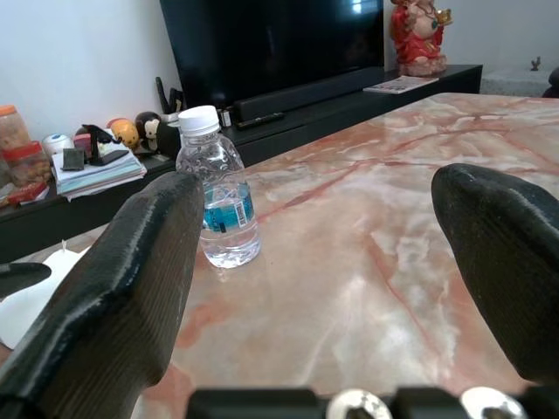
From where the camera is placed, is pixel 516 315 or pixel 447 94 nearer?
pixel 516 315

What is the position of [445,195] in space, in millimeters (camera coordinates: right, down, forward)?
(45, -2, 94)

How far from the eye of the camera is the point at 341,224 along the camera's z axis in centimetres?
35.2

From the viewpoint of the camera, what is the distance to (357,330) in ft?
0.771

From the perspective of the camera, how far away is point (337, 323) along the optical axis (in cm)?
24.4

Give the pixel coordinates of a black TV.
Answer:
(272, 39)

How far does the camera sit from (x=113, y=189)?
1.038m

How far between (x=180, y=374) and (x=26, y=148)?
114.3 cm

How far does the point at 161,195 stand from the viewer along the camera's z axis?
75 mm

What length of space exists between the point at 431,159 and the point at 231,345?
0.352 meters

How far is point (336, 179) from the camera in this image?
1.468 feet

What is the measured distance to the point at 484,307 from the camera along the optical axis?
3.20 inches

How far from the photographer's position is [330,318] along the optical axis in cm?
24.9

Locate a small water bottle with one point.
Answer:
(217, 203)

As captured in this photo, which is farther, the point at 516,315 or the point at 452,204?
the point at 452,204

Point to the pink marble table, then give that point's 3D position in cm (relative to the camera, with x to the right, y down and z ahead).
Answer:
(367, 253), at (7.8, 4.2, 30.5)

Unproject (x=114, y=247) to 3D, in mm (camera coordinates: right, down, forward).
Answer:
(-28, 7, 61)

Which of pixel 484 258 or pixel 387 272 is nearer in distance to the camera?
pixel 484 258

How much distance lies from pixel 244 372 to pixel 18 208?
1.023 meters

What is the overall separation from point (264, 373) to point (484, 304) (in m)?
0.169
